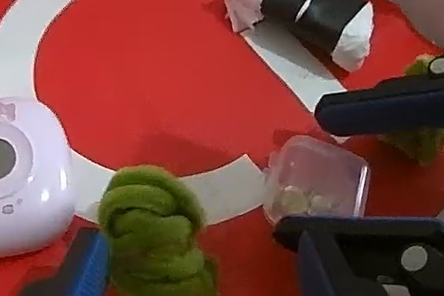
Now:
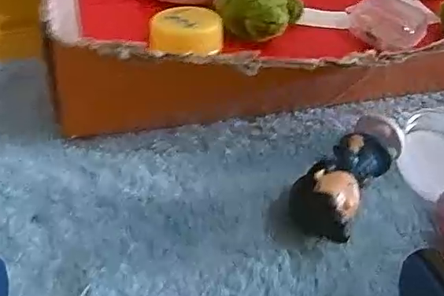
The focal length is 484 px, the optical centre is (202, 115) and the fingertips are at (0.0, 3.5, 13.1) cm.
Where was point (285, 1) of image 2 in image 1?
[203, 263]
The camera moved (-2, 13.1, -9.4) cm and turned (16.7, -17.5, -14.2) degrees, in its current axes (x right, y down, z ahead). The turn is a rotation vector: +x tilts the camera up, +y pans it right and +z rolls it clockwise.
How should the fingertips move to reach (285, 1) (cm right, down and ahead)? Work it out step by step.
Match in image 1: (203, 263)
Lens distortion: small
With the camera's turn undone = (203, 263) rotated by (-16.7, 17.5, 14.2) degrees = (302, 462)
Disparity in y = 462 − 1 = 461 px
Pixels from centre = 462 − 115 = 347 px
Depth = (focal length × move down − pixels from centre × move ahead) / disparity = (484 × 13.1 − 347 × (-9.4)) / 461 = (6340.4 − (-3261.8)) / 461 = 9602.2 / 461 = 20.8 cm
Right of the camera ≈ 3.7 cm
Down from the camera ≈ -5.0 cm
From the fingertips = (right, down, depth) − fingertips = (3.7, -5.0, 20.8) − (0.0, 3.5, 13.1) = (3.7, -8.5, 7.7) cm
Between the fingers? no
